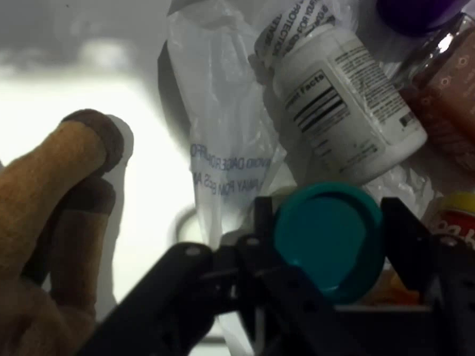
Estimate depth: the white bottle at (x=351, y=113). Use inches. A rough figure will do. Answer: It's 6 in away.
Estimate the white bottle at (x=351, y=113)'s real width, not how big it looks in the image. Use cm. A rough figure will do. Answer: Something like 5 cm.
